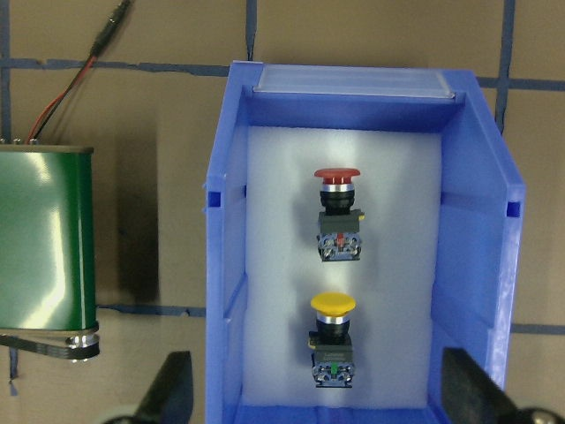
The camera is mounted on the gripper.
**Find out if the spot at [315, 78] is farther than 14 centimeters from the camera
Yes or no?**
yes

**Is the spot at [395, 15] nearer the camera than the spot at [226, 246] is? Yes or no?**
no

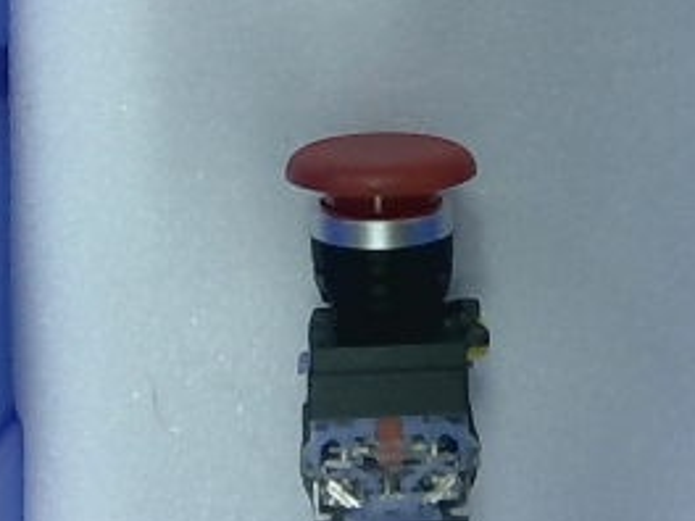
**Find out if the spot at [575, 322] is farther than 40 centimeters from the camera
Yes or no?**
no

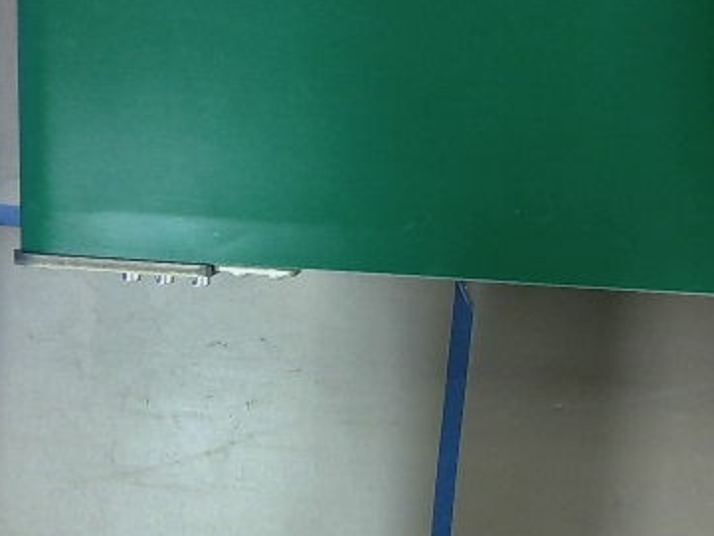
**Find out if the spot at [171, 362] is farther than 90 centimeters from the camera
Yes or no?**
no

